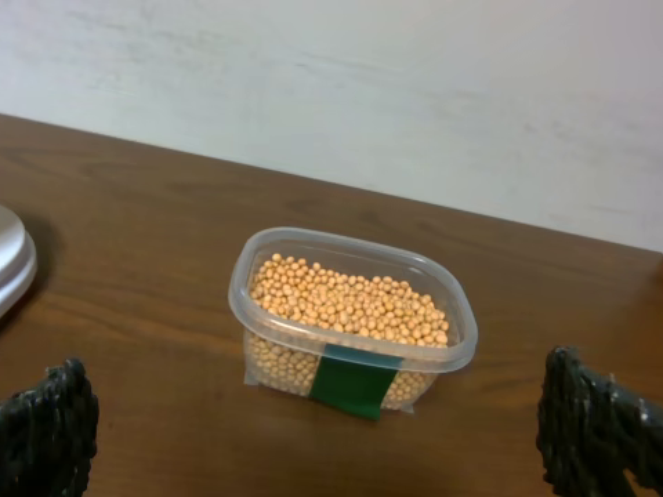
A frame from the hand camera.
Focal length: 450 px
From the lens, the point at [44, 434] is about 0.077 m away.
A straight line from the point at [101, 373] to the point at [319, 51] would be 0.431 m long.
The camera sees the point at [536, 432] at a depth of 0.317 m.
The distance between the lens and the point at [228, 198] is 0.515 m.
